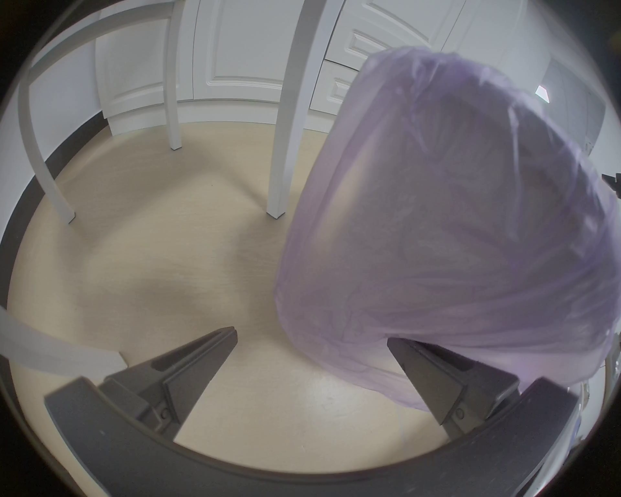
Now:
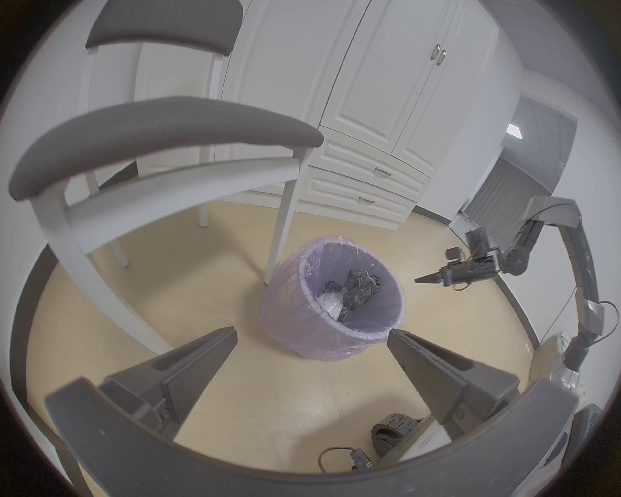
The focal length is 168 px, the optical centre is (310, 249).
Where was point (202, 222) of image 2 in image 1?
[174, 144]
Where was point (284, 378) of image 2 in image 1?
[316, 395]
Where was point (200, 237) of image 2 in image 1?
[169, 161]
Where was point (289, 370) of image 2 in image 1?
[324, 378]
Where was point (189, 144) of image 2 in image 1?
moved
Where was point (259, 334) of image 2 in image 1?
[259, 310]
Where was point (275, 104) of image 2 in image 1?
out of view
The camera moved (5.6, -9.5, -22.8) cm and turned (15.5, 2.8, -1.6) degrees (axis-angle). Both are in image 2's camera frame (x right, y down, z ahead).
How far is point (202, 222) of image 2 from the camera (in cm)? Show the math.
Same point in image 1: (174, 144)
Lens distortion: too large to triangulate
Depth ≈ 59.0 cm
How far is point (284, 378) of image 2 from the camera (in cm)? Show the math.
Same point in image 1: (316, 395)
Lens distortion: too large to triangulate
Depth ≈ 33.8 cm
